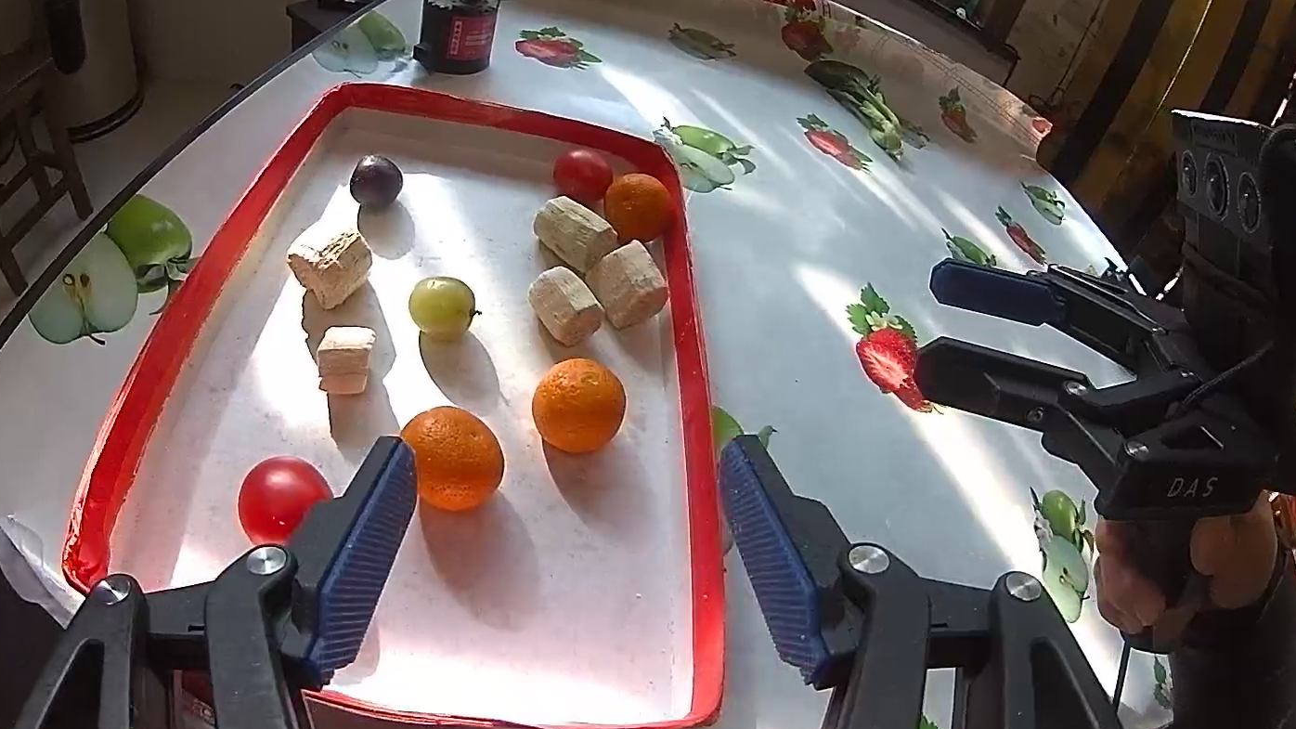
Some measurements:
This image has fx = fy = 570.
Let's figure out how wide the green fruit at (443, 305) is. Answer in centimeters. Tell me briefly.
2.7 cm, roughly.
